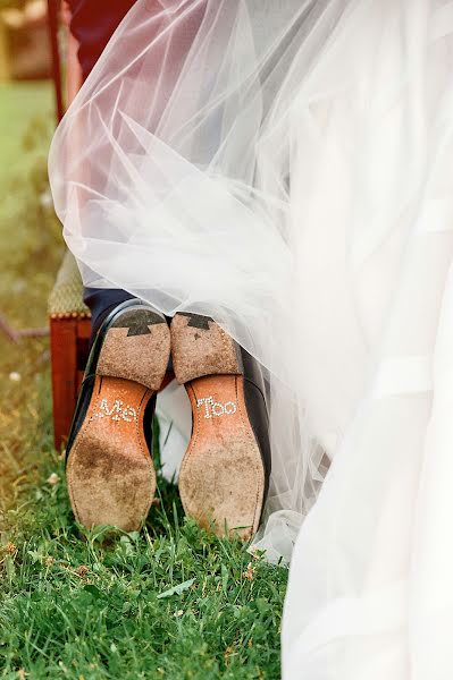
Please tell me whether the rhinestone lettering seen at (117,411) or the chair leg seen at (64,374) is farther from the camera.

The chair leg.

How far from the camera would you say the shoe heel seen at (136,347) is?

About 1.87 m.

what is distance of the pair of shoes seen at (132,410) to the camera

About 1.89 m.

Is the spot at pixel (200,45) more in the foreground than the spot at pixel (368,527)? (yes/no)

No.

